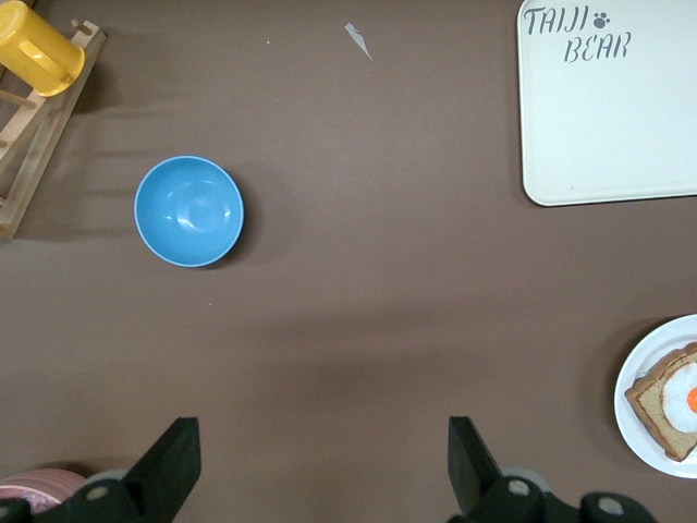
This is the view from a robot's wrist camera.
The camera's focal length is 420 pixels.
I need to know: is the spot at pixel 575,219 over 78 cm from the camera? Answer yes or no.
no
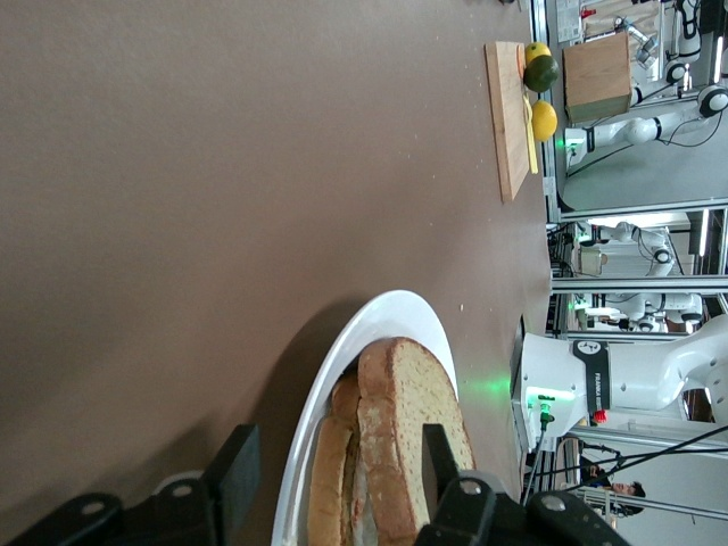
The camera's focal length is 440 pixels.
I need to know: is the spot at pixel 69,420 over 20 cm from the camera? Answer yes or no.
no
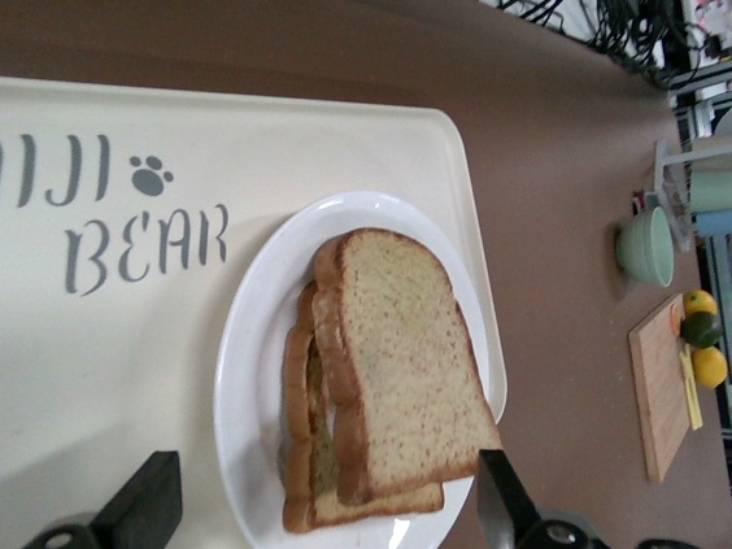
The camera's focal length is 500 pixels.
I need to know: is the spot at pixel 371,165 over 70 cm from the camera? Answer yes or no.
no
